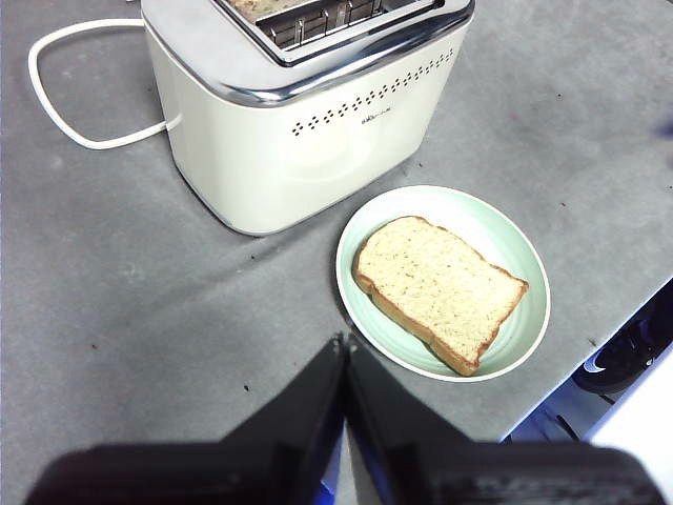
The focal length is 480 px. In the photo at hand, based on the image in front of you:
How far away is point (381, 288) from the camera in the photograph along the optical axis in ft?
1.376

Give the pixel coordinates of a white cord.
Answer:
(54, 117)

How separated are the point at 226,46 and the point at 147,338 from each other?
235mm

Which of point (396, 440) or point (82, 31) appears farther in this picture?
point (82, 31)

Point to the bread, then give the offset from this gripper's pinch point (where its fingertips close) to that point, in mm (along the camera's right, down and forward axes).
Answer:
[440, 287], offset (86, 4, 294)

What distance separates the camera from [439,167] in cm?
53.3

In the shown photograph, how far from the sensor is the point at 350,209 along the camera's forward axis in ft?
1.594

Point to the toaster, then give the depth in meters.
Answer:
[305, 126], 0.333 meters

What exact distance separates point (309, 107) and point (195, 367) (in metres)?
0.224

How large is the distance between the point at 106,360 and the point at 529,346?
350 millimetres

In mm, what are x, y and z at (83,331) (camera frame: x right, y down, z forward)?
(-211, 64, 388)

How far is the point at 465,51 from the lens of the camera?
25.54 inches

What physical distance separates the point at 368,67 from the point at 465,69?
1.149ft

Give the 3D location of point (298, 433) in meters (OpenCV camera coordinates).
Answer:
(-0.008, 0.030, 0.080)

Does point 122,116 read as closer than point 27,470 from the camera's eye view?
No

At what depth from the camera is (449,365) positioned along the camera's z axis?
41.3cm

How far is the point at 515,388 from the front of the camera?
41.6 centimetres

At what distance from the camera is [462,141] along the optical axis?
1.839 feet

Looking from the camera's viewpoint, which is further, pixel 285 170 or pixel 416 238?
pixel 416 238

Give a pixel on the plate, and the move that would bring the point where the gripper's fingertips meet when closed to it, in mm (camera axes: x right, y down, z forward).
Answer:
[522, 315], offset (163, 30, 306)

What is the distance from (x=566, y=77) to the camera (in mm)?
651
